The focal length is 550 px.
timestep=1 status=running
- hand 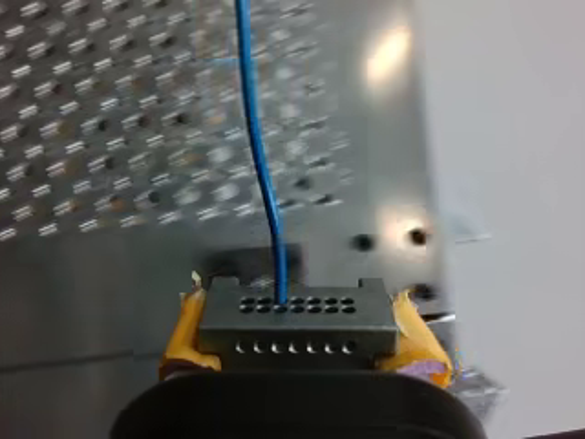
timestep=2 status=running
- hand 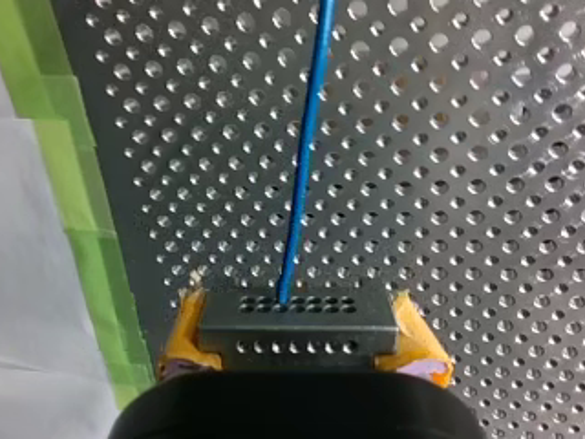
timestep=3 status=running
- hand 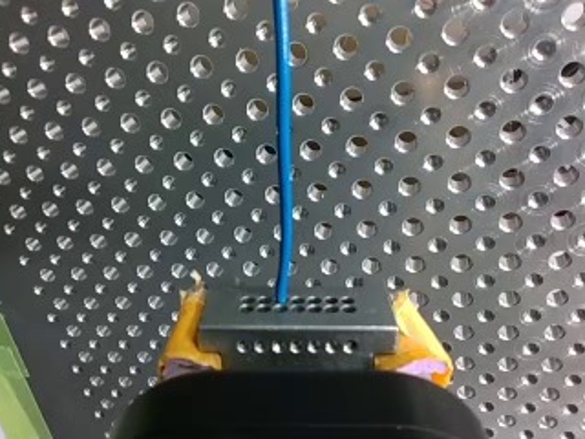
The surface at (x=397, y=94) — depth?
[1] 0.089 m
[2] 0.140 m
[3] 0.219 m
3
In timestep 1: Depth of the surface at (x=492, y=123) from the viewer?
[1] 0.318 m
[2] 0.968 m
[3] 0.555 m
1
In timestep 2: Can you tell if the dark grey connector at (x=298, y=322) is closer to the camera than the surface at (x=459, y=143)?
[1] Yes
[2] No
1
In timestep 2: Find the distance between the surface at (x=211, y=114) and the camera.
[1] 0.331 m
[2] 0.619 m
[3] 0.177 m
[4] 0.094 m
1
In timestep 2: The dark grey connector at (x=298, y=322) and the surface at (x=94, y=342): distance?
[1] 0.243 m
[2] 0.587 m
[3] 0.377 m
3
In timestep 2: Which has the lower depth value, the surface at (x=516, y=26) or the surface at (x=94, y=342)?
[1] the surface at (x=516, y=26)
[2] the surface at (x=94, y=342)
1
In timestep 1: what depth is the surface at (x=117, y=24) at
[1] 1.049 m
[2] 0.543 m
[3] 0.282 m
3
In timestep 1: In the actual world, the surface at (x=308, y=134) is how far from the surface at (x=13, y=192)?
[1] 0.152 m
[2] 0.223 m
1
